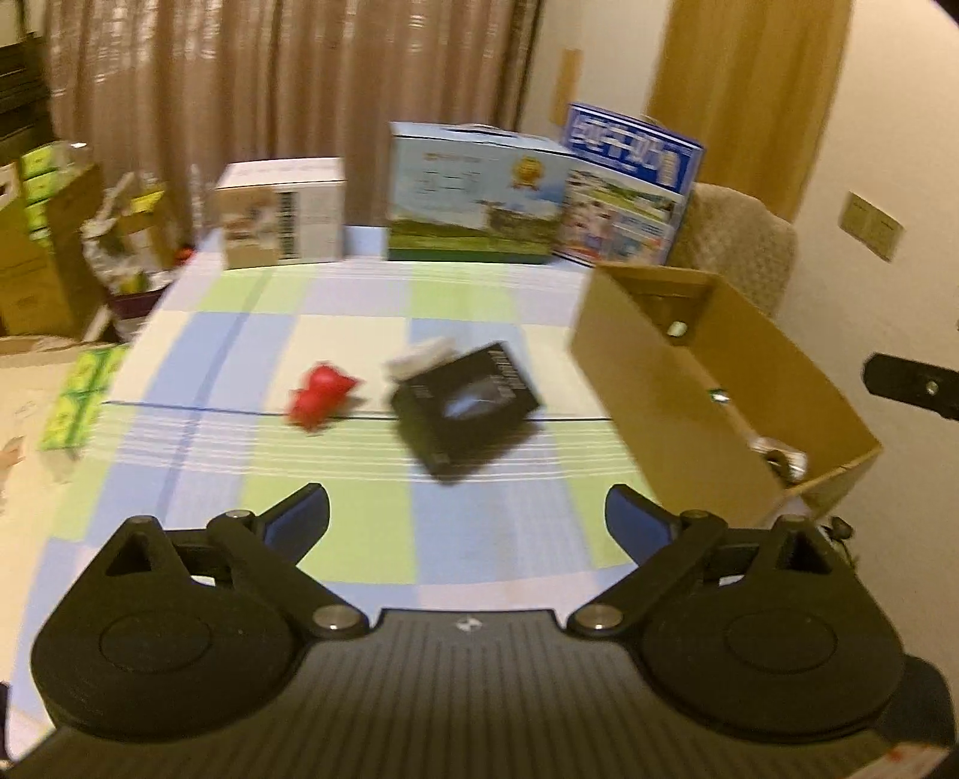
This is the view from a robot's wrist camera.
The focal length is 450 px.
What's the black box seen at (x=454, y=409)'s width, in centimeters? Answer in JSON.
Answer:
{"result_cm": 8.1}
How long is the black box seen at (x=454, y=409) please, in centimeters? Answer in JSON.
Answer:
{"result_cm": 12.4}
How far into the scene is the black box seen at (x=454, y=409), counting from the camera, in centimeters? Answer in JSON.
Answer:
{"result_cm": 38.0}
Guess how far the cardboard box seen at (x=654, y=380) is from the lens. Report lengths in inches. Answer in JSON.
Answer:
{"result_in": 15.4}
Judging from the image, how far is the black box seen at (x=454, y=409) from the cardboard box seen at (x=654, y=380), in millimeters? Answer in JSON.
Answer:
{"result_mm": 186}
